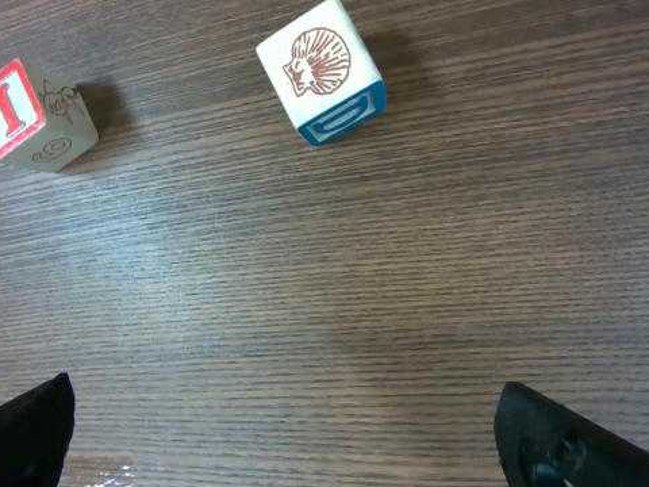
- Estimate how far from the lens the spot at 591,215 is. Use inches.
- About 5.9 inches
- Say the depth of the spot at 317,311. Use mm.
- About 165 millimeters
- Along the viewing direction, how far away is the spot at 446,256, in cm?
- About 15.7 centimeters
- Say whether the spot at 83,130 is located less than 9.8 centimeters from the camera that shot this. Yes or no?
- No
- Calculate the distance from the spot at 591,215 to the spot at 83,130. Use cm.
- About 19.1 centimeters
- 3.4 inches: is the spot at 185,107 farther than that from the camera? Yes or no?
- Yes
